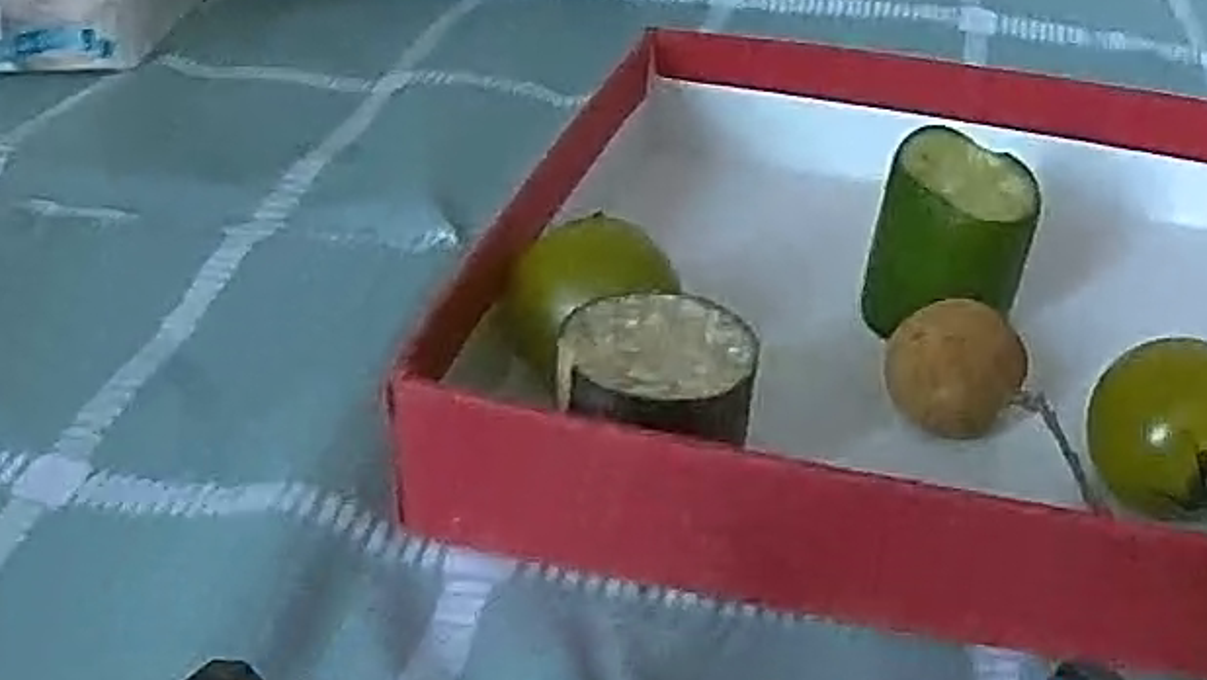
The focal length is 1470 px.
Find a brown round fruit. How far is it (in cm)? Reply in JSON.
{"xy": [959, 360], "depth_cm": 28.1}
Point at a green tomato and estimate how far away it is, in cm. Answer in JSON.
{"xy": [1176, 421], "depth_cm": 25.8}
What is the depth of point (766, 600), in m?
0.243
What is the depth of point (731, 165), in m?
0.391
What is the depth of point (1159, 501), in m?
0.261
